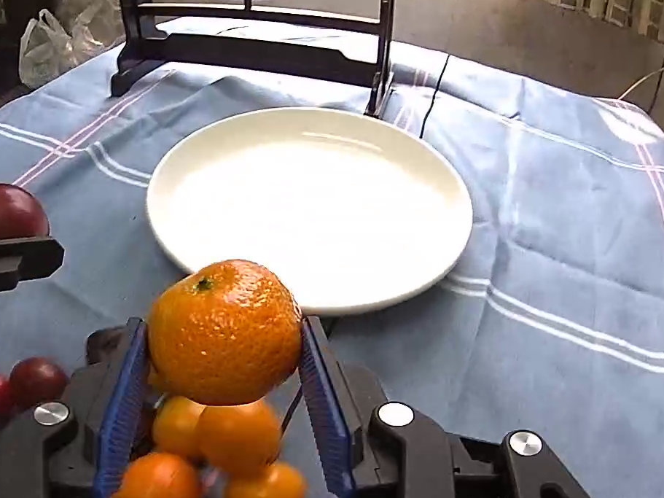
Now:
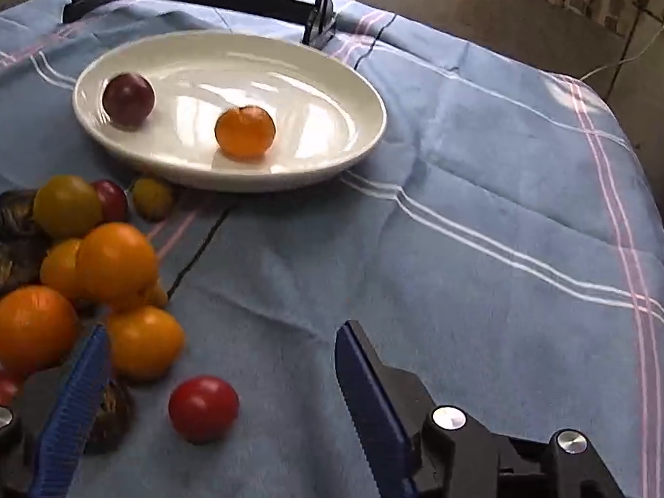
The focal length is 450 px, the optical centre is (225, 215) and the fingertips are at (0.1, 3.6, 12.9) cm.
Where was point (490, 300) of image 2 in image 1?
[574, 389]
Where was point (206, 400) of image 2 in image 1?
out of view
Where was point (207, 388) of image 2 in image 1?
out of view
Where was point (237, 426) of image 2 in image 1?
out of view
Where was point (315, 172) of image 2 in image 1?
[416, 292]
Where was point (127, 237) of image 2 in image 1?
[247, 410]
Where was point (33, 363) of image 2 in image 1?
out of view
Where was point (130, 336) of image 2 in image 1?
[258, 496]
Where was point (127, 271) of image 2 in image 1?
[248, 438]
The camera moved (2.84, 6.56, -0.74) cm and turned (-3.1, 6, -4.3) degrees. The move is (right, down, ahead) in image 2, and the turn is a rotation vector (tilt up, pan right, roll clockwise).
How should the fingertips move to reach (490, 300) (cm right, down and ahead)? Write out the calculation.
Same point in image 1: (574, 389)
Lens distortion: too large to triangulate
Depth by eye ≈ 24.8 cm
Right of the camera ≈ 16.9 cm
Down from the camera ≈ 5.4 cm
From the fingertips = (right, down, depth) − fingertips = (16.9, 5.4, 24.8) − (0.1, 3.6, 12.9) = (16.8, 1.8, 11.9) cm
Between the fingers? no
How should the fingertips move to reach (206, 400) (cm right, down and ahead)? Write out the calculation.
Same point in image 1: out of view, so can't triangulate
Depth by eye ≈ 17.5 cm
Right of the camera ≈ -0.8 cm
Down from the camera ≈ 7.6 cm
From the fingertips = (right, down, depth) − fingertips = (-0.8, 7.6, 17.5) − (0.1, 3.6, 12.9) = (-0.9, 4.0, 4.6) cm
Between the fingers? no
